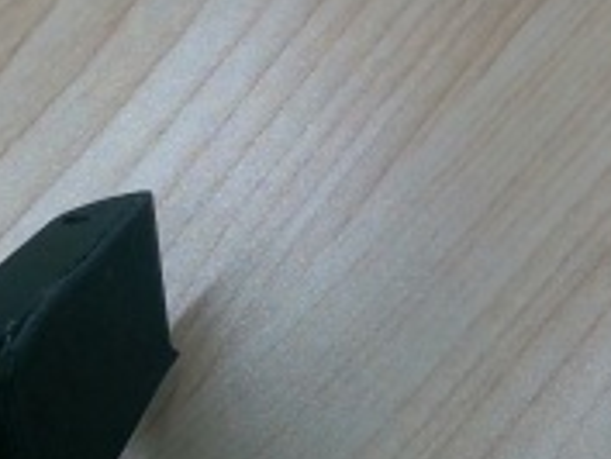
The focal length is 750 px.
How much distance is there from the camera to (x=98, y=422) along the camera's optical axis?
7.8cm

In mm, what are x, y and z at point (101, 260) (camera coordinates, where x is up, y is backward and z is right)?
(-3, -79, -20)

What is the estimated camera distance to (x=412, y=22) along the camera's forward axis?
5.04 inches

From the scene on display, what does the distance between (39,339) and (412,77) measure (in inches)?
3.02

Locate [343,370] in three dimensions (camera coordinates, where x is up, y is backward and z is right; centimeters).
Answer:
(-1.9, -10.3, 0.5)

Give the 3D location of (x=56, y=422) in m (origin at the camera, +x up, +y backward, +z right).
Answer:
(-0.018, -0.071, -0.022)

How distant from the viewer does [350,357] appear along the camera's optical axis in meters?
0.104

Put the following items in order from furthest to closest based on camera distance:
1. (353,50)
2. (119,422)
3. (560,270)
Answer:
1. (353,50)
2. (560,270)
3. (119,422)

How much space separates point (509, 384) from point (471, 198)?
29 mm

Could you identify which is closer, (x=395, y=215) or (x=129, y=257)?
(x=129, y=257)

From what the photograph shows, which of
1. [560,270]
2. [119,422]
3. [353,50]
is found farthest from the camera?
[353,50]

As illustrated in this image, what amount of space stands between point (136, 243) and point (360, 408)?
37 millimetres

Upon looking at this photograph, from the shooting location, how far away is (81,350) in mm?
75

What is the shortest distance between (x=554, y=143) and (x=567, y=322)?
3.0cm

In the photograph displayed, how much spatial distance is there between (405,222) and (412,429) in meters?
0.031

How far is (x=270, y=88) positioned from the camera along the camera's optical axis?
125 millimetres

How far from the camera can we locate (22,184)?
0.122 metres

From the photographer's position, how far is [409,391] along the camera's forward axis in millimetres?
100

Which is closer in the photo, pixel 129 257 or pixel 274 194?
pixel 129 257

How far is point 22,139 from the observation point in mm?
125

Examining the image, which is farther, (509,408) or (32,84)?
(32,84)

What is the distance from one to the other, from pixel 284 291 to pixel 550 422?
0.135 ft

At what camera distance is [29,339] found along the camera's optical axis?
0.219 ft
